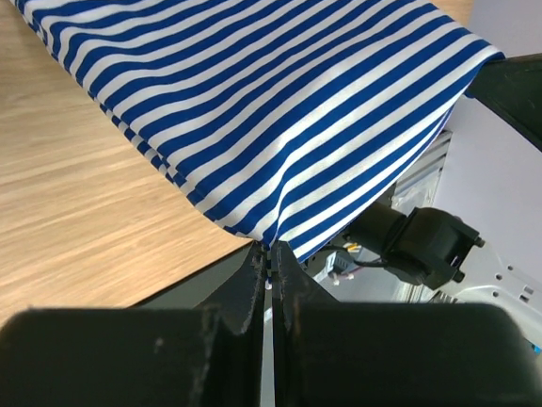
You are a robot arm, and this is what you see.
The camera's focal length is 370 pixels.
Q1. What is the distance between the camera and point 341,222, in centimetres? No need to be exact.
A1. 15

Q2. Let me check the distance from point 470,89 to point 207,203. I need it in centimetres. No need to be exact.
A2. 13

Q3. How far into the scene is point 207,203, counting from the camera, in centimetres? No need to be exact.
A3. 13

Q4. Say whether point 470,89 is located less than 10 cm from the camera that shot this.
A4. no

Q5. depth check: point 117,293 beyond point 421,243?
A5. no

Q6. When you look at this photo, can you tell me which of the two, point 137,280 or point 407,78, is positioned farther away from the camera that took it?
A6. point 137,280

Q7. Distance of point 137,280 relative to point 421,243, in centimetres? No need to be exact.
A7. 29

